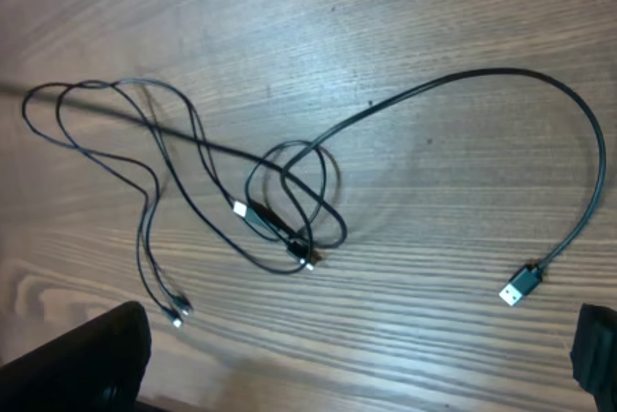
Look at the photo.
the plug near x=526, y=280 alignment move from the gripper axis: right 10.3 centimeters and down 12.3 centimeters
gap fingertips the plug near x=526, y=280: 23.0 centimeters
